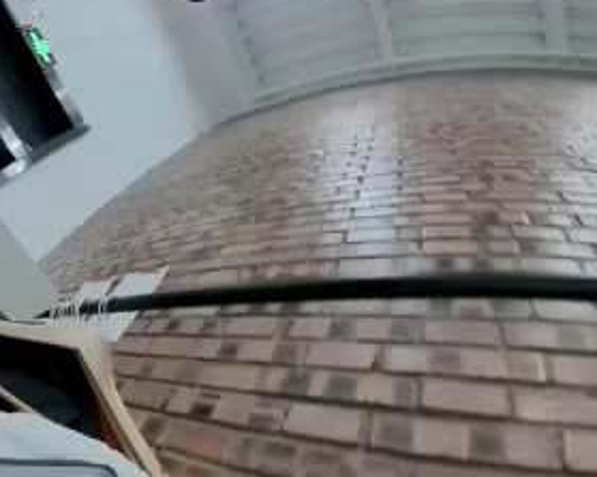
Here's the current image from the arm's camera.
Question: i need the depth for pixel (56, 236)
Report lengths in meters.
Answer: 2.011

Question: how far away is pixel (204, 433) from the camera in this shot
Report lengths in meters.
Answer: 0.393

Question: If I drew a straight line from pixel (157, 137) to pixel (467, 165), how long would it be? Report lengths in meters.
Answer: 2.879

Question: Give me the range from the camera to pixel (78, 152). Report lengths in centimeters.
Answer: 232.6

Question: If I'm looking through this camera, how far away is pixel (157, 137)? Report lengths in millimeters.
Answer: 3111

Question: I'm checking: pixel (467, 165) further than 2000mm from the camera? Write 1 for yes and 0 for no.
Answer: 0

